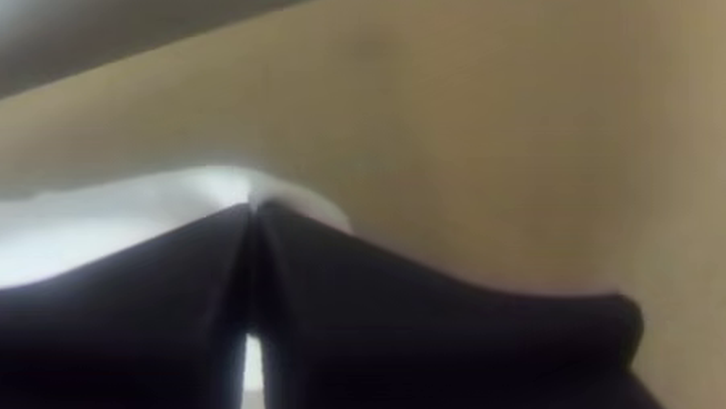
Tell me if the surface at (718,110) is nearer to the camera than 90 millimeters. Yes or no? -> No
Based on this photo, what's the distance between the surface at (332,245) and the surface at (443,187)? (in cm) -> About 16.7 centimeters.
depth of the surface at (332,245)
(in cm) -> Around 7.4 centimeters.
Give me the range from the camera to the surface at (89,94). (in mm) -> It's roughly 296 millimeters from the lens.
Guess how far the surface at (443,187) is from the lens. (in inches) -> Around 9.3 inches.
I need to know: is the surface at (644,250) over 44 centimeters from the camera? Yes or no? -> No
